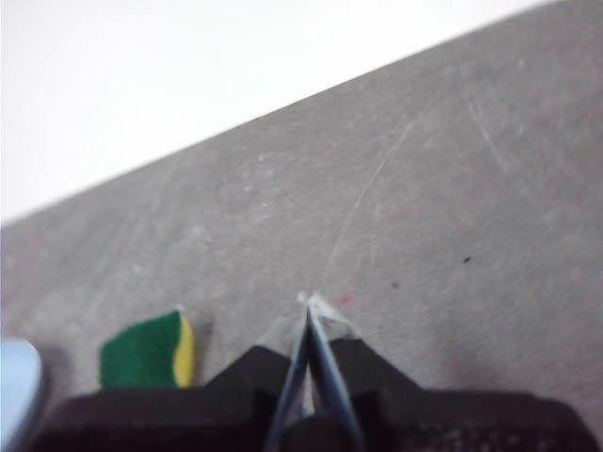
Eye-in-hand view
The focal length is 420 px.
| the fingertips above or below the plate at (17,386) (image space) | above |
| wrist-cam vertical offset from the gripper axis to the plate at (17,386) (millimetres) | 194 down |
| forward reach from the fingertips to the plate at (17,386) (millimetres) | 179 |
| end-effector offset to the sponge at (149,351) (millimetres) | 109 left, 115 down and 126 forward |
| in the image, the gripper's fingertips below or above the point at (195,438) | above |
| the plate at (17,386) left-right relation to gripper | left |
